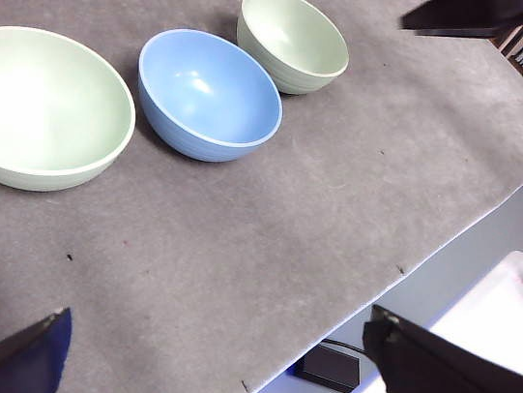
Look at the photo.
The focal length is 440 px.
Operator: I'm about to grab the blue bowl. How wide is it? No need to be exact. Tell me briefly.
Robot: I'd estimate 13 cm.
